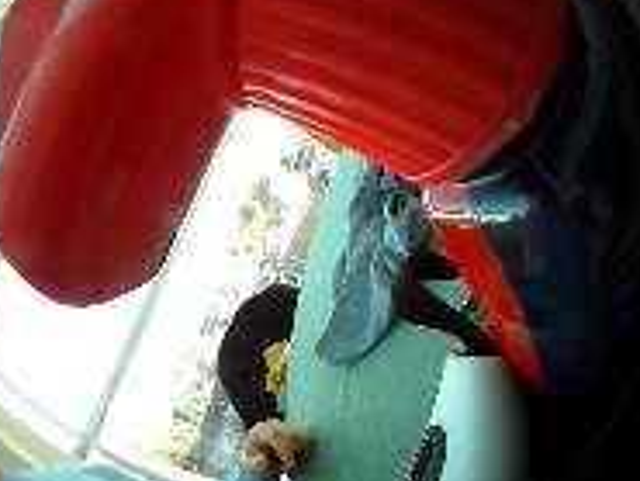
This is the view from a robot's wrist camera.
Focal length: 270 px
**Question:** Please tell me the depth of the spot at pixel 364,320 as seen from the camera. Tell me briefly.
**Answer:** Around 36.5 centimeters.

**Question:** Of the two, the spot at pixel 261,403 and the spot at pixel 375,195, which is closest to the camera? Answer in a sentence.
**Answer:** The spot at pixel 375,195 is closest.

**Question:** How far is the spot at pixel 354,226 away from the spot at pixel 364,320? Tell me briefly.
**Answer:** Looks like 13.2 centimeters.

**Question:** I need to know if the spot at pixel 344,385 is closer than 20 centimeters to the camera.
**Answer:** No

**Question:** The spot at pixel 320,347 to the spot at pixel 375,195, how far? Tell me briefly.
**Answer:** About 22.8 centimeters apart.

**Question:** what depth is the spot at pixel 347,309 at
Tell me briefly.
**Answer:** Approximately 37.5 centimeters.

